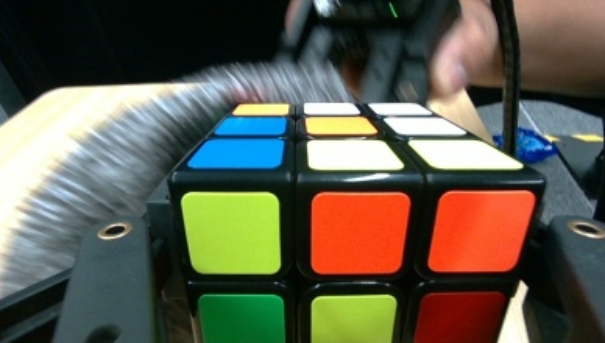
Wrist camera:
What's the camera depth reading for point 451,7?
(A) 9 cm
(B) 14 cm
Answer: B
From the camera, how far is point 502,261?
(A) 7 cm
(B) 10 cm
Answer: A
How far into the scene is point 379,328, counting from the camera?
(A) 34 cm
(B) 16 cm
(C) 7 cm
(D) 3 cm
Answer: C
